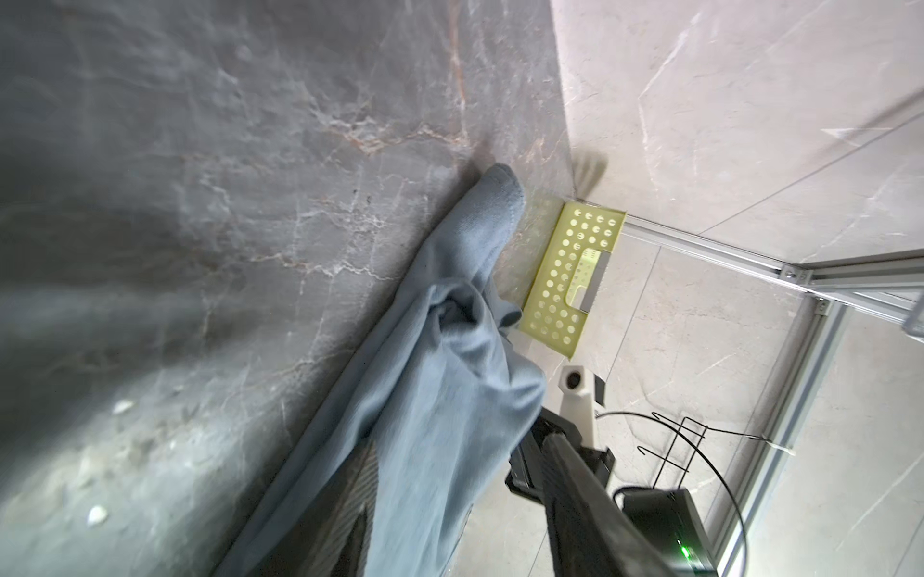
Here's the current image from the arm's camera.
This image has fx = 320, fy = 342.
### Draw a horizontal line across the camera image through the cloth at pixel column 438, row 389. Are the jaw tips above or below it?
below

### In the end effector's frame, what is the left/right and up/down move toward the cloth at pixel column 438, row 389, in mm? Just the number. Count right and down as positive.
-10, 33

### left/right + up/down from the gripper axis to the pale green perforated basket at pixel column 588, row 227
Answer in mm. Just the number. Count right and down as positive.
182, 57

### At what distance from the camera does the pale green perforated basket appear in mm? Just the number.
448

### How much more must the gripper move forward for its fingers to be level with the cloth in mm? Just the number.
60

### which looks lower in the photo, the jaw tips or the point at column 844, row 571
the point at column 844, row 571

